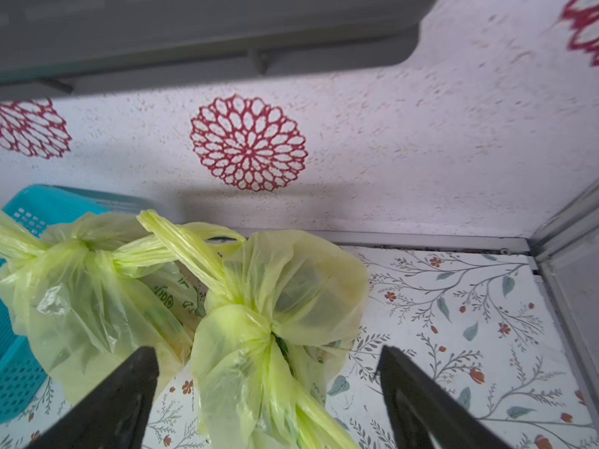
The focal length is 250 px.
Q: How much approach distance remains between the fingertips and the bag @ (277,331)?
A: about 72 mm
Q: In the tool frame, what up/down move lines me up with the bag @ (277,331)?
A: down 66 mm
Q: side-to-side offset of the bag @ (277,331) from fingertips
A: right 6 mm
